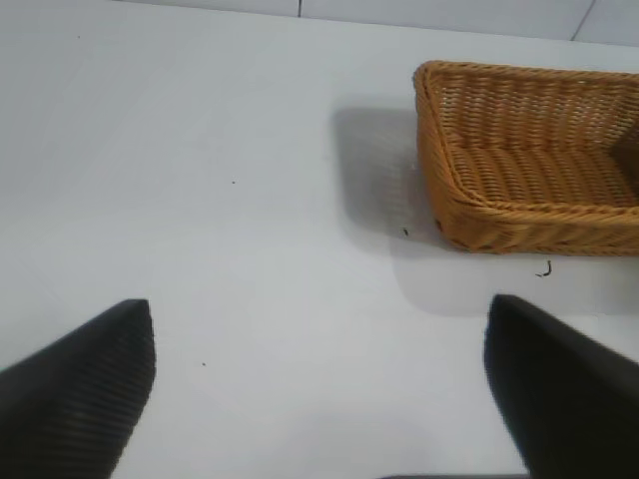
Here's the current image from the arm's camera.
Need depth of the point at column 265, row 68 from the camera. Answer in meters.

The point at column 265, row 68 sits about 0.604 meters away.

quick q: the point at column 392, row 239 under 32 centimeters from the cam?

No

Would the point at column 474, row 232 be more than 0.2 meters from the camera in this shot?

Yes

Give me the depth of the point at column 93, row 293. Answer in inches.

Looks like 16.0 inches.

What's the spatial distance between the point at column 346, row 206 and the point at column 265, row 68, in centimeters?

22.2 centimeters

